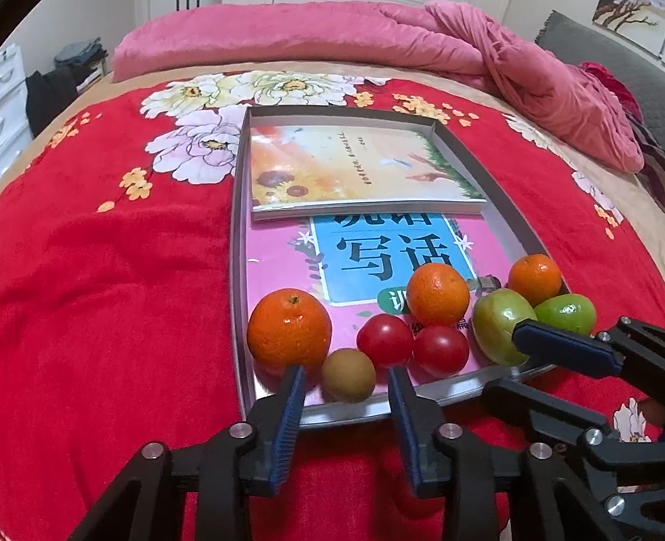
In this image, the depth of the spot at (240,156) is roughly 22.1 centimeters.
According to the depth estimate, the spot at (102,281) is 17.2 centimeters from the camera.
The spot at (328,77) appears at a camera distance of 40.9 centimeters.
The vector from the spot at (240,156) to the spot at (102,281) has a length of 14.2 centimeters.
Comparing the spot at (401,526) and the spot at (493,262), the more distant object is the spot at (493,262).
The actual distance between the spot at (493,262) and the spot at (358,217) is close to 11.5 centimeters.
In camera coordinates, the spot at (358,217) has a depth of 22.5 centimeters.
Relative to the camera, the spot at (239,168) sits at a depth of 21.0 centimeters.
